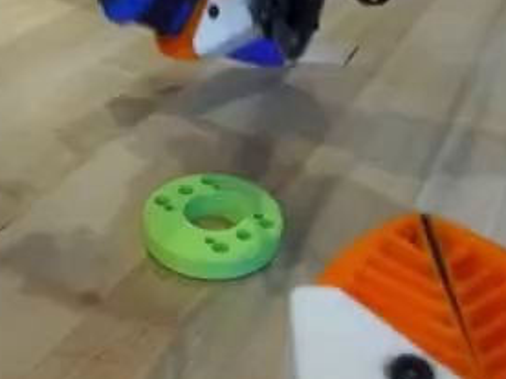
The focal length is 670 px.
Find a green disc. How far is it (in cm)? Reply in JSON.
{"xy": [211, 215], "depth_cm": 44.2}
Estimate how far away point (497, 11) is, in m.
0.813
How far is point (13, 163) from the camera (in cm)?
47.8
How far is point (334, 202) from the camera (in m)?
0.477
